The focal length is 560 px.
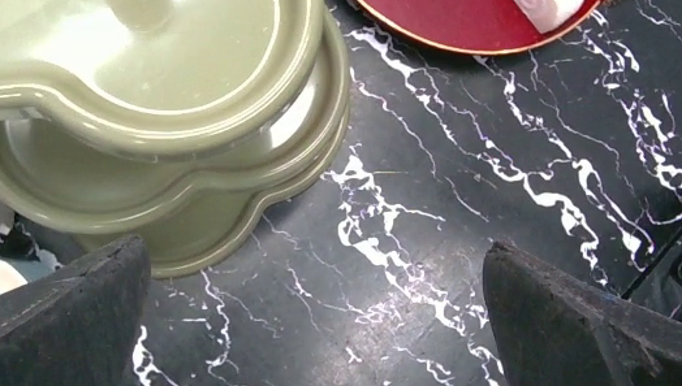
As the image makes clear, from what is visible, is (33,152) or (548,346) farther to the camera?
(33,152)

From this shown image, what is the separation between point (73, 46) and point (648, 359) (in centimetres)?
20.5

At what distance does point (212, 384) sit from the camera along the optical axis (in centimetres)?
43.1

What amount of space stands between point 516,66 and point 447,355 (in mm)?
261

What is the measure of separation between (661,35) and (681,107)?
0.072m

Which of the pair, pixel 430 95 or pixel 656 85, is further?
pixel 656 85

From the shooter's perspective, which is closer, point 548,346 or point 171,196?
point 548,346

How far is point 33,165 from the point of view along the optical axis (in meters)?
0.299

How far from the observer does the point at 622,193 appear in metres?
0.513

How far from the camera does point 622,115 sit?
52.3 cm

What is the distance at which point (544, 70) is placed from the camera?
51.4 cm

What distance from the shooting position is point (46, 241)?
413 mm

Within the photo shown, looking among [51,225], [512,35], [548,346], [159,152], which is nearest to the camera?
[548,346]

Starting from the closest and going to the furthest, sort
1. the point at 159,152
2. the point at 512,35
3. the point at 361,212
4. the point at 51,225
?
1. the point at 159,152
2. the point at 51,225
3. the point at 361,212
4. the point at 512,35

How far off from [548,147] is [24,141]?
1.355 feet

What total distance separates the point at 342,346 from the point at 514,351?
0.338m

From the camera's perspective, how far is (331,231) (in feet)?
1.514

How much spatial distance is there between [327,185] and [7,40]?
0.293 meters

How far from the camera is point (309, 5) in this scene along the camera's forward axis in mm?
213

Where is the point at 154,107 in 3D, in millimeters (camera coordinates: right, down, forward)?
(-69, -32, 205)

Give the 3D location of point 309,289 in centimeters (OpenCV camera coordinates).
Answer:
(-2.6, 7.7, 45.3)

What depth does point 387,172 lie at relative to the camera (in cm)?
47.6

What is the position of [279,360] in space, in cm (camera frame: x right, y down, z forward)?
(-4.9, 13.1, 44.2)
